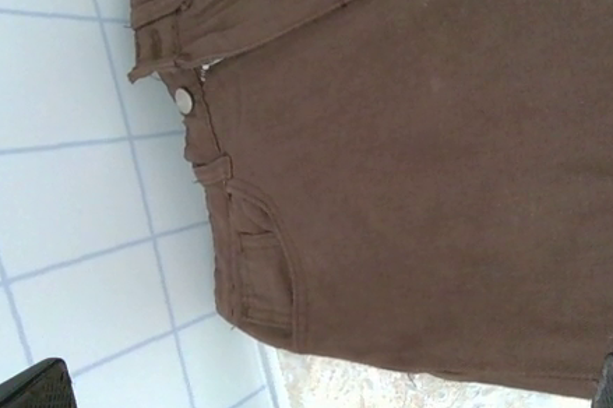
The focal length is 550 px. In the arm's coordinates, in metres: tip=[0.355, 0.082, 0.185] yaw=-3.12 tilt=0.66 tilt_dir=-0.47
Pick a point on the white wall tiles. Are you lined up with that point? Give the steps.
White wall tiles: at (20, 139)
Where the gripper would land if lowered straight down: (565, 213)
Offset right in the picture ≈ -0.281 m
Offset up in the picture ≈ 0.031 m
Picture right, in the arm's axes = (cos(yaw), sin(yaw)) = (cos(-3.12), sin(-3.12)) = (-1.000, -0.022)
Picture up, in the arm's axes = (-sin(yaw), cos(yaw)) = (0.022, -1.000)
Move = offset right × picture right + offset up × picture up = -0.281 × (-1.000, -0.022) + 0.031 × (0.022, -1.000) = (0.282, -0.025) m
Goal = tip + move = (0.355, 0.082) + (0.282, -0.025) = (0.637, 0.057) m
Distance to move = √(0.282² + (-0.025)²) = 0.283 m
Lined up (within 0.02 m)? 0.283 ≥ 0.02, so no
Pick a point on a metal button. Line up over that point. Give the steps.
Metal button: at (183, 101)
Where the gripper would land if lowered straight down: (565, 213)
Offset right in the picture ≈ -0.236 m
Offset up in the picture ≈ 0.051 m
Picture right, in the arm's axes = (cos(yaw), sin(yaw)) = (cos(-3.12), sin(-3.12)) = (-1.000, -0.022)
Picture up, in the arm's axes = (-sin(yaw), cos(yaw)) = (0.022, -1.000)
Move = offset right × picture right + offset up × picture up = -0.236 × (-1.000, -0.022) + 0.051 × (0.022, -1.000) = (0.237, -0.046) m
Goal = tip + move = (0.355, 0.082) + (0.237, -0.046) = (0.592, 0.036) m
Distance to move = √(0.237² + (-0.046)²) = 0.241 m
Lined up before the move (within 0.02 m)? 0.241 ≥ 0.02, so no
